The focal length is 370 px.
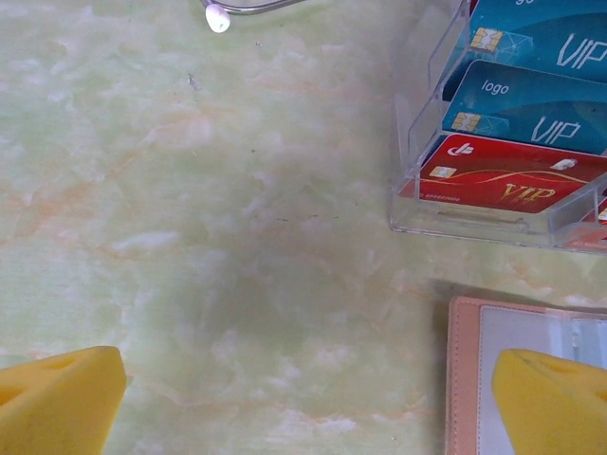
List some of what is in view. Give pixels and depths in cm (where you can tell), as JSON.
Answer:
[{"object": "green marbled table", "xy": [237, 236], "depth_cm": 18.5}, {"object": "clear acrylic card tray", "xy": [474, 227]}]

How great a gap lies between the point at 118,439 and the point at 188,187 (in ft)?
0.381

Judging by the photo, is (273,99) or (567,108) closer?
(567,108)

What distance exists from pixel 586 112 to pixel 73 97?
244mm

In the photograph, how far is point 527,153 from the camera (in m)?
0.165

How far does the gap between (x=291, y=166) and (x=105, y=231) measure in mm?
97

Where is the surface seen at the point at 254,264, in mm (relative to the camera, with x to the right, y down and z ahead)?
(-24, 19, 183)

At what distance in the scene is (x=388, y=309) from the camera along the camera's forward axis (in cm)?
19.0

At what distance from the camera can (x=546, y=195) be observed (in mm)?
197

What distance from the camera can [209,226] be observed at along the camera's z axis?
0.184 m

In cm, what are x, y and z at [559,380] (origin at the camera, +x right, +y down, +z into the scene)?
(4.9, 3.0, 7.1)

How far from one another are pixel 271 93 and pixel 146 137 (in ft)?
0.234

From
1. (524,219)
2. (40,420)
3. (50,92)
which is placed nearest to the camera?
(40,420)

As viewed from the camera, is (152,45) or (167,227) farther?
(152,45)

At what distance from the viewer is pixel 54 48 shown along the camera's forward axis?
192mm

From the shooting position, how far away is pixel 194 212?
0.605 feet

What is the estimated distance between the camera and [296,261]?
18.8 cm

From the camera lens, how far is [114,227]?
0.578ft
